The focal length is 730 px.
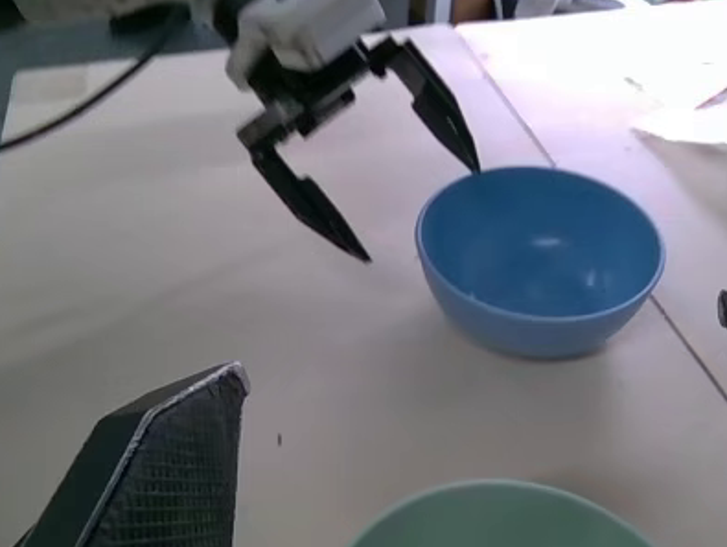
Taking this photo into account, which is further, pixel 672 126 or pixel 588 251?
pixel 672 126

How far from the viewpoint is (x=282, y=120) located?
1.107 feet

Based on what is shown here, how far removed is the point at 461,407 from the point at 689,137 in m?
0.33

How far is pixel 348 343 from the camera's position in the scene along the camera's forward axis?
1.242 feet

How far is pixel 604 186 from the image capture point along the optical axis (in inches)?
16.09

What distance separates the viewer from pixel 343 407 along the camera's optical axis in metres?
0.35

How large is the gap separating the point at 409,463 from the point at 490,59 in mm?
457

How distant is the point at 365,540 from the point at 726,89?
1.699 ft

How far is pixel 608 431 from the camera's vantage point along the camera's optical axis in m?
0.33

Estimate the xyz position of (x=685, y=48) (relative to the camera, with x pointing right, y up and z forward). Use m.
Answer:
(0.299, 0.209, 0.662)

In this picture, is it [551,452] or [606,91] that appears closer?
[551,452]

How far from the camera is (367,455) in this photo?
32.3cm

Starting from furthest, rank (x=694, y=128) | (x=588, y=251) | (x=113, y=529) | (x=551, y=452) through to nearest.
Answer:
1. (x=694, y=128)
2. (x=588, y=251)
3. (x=551, y=452)
4. (x=113, y=529)

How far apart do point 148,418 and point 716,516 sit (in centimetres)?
28.4

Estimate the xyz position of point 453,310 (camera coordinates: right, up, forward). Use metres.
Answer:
(0.047, -0.019, 0.372)

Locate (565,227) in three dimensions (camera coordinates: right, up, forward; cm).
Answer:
(11.9, 2.7, 42.2)

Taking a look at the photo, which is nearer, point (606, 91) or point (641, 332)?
point (641, 332)

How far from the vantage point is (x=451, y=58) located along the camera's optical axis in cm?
66.1

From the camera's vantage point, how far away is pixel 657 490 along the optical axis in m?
0.30

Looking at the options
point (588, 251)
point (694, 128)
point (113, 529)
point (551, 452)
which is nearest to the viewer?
point (113, 529)

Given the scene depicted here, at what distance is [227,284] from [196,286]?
18mm

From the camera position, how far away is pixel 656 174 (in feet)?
1.66
